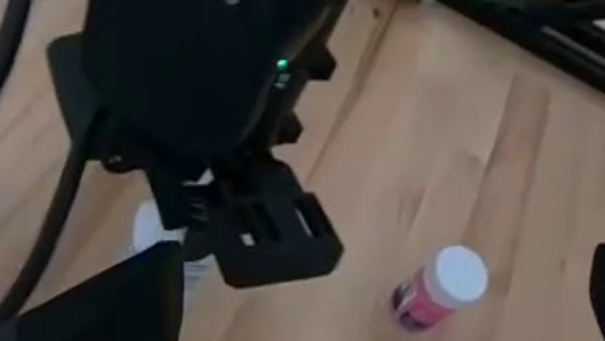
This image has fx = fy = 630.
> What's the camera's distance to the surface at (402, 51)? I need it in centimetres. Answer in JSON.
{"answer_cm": 59.7}
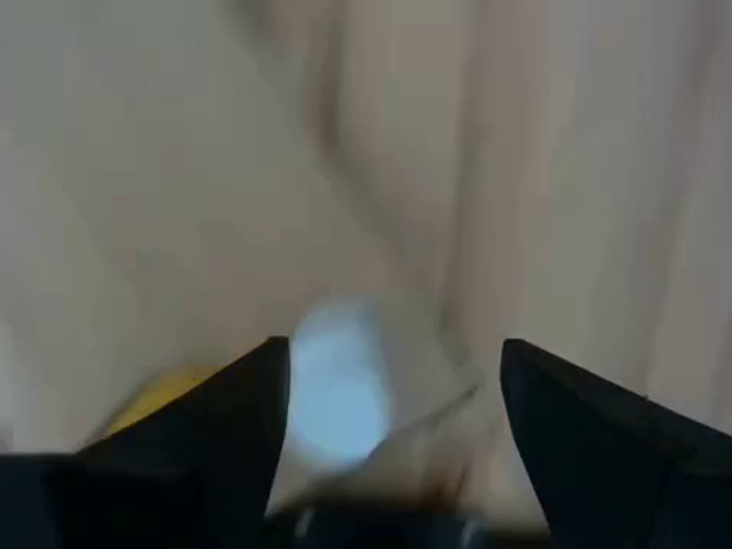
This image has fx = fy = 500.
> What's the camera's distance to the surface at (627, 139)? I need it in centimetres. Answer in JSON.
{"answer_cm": 29.5}
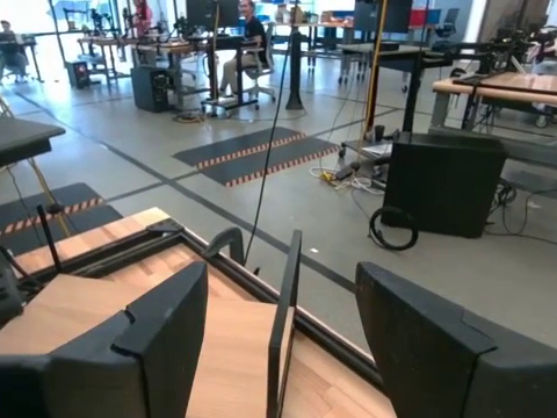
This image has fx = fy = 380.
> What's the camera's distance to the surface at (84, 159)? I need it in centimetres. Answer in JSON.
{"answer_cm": 359.7}
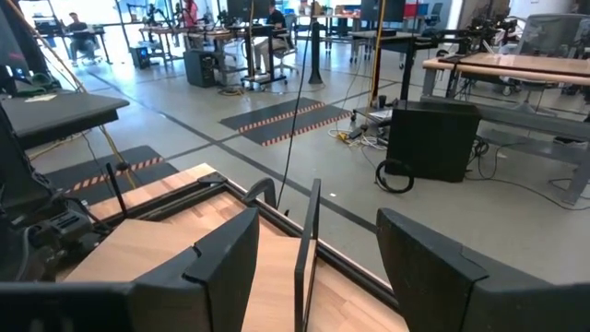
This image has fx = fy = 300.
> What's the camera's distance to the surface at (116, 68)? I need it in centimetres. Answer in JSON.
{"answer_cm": 588.0}
